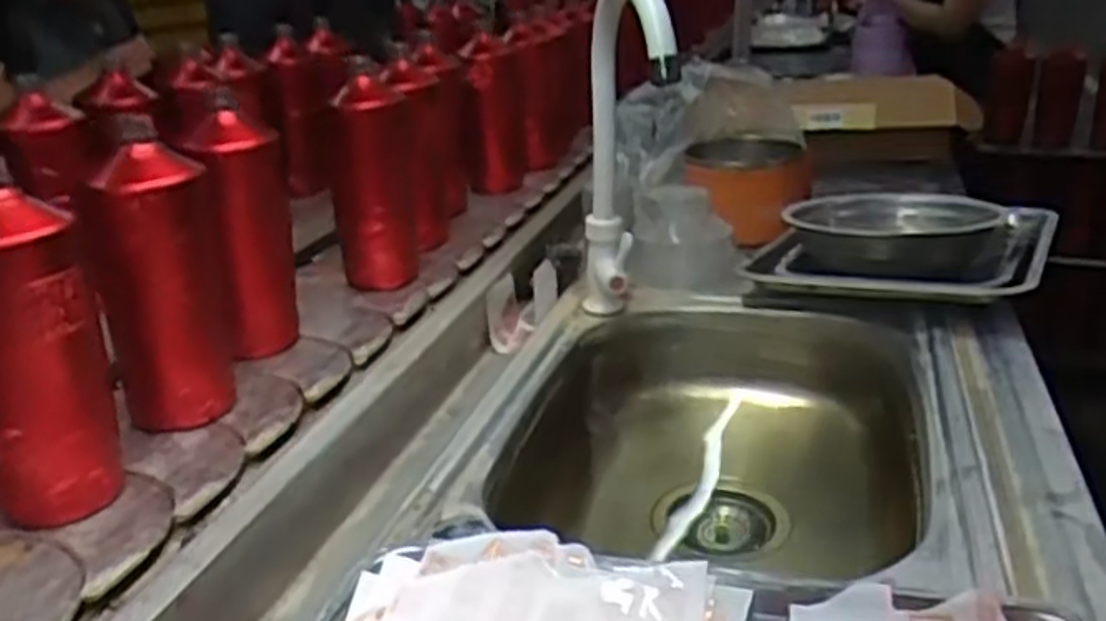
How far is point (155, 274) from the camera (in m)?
0.661
